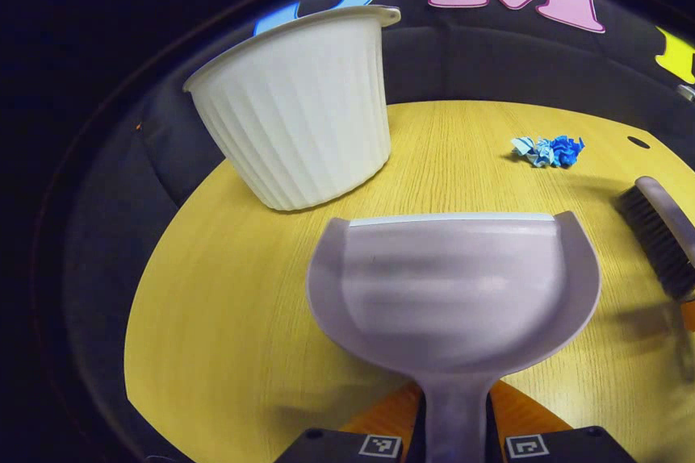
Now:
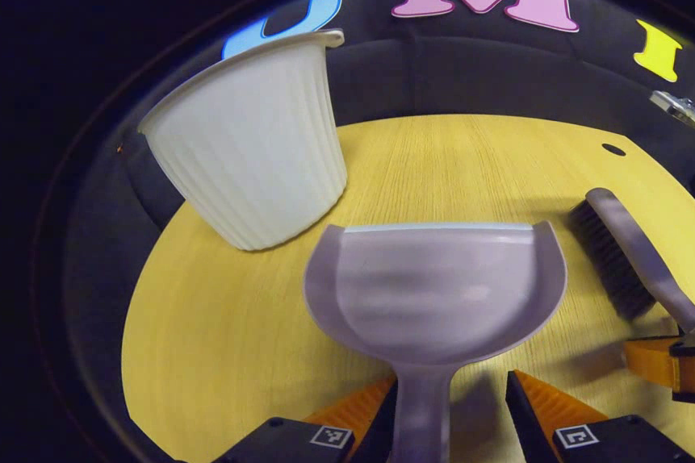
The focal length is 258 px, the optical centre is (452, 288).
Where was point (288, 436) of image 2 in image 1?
on the gripper
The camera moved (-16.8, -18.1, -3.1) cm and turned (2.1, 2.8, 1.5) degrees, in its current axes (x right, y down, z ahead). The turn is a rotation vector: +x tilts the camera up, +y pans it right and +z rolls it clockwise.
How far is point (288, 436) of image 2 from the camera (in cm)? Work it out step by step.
In image 1: it moves with the camera, so can't triangulate
Depth ≈ 6.3 cm
